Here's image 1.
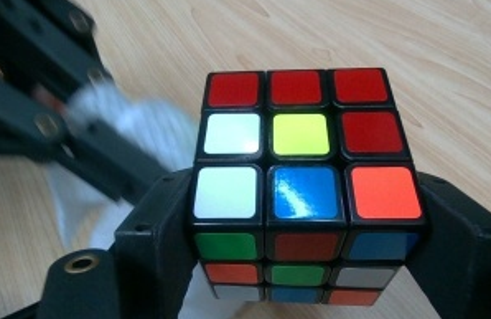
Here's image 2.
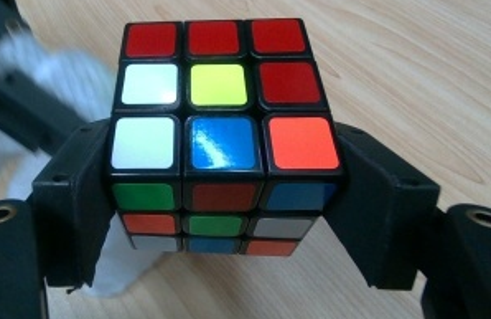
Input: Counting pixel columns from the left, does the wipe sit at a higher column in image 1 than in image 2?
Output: yes
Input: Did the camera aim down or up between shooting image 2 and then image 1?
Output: up
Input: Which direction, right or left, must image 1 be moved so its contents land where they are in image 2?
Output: left
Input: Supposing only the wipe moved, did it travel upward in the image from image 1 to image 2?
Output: yes
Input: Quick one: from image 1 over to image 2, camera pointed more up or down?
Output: down
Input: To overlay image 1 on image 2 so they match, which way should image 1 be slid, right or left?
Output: left
